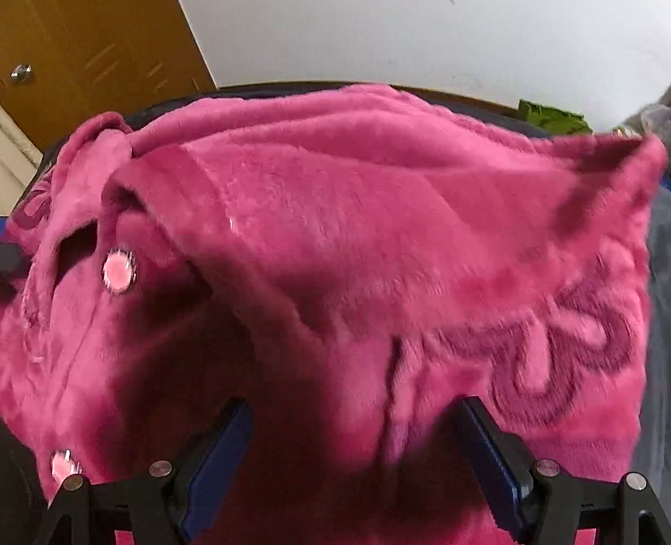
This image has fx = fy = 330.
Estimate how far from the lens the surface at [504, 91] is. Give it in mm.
Approximately 1050 mm.
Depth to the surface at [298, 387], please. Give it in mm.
Approximately 99 mm.
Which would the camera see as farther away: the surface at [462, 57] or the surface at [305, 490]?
The surface at [462, 57].
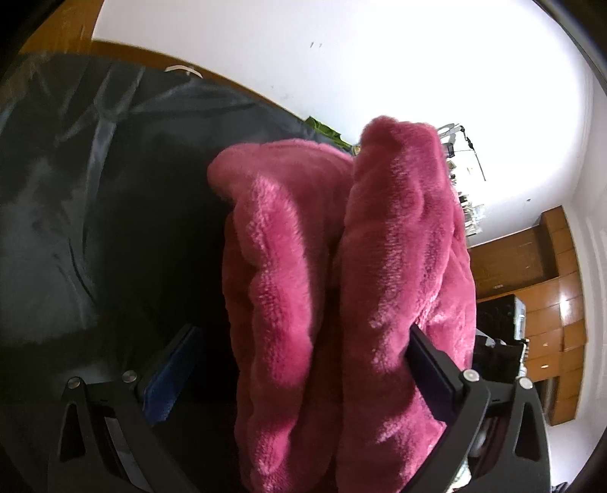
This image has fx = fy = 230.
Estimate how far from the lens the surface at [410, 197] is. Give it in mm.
Approximately 86 mm.
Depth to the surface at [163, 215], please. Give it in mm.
Approximately 126 mm.
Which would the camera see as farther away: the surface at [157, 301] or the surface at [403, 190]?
The surface at [157, 301].
